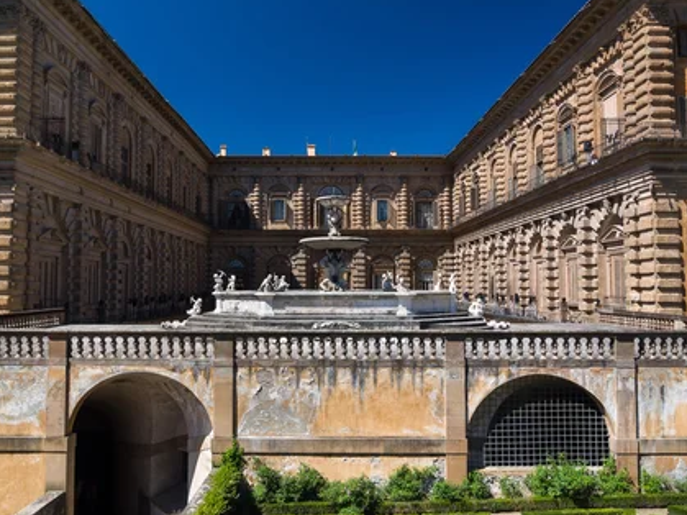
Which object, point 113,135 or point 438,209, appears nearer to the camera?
point 113,135

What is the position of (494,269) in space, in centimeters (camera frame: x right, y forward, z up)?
(1011, 3730, -83)

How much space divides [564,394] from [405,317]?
5249 millimetres

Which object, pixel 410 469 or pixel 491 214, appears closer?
pixel 410 469

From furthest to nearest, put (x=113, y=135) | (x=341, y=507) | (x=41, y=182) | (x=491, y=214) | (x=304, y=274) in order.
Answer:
(x=304, y=274)
(x=491, y=214)
(x=113, y=135)
(x=41, y=182)
(x=341, y=507)

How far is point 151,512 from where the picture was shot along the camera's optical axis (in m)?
13.4

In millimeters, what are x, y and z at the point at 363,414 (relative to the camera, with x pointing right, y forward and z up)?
(400, 11393, -3222)

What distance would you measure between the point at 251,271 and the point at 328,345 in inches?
1456

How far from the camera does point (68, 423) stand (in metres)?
11.5

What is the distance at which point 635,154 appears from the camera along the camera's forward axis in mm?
19601

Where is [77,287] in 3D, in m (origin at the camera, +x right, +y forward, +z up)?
(-11.02, 22.74, -1.26)

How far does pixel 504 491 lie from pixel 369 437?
2842 millimetres

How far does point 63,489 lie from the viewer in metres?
11.3

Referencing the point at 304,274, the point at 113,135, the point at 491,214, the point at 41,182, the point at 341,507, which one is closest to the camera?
the point at 341,507

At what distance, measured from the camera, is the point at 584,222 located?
78.8ft

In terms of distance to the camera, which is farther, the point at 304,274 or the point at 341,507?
the point at 304,274

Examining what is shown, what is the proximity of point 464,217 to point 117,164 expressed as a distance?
26.4 m

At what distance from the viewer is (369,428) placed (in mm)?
11380

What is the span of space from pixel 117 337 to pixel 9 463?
342cm

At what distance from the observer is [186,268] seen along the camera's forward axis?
133ft

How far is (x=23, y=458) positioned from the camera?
1146 cm

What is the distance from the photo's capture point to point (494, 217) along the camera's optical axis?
36.1 metres

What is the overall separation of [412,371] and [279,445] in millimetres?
3114
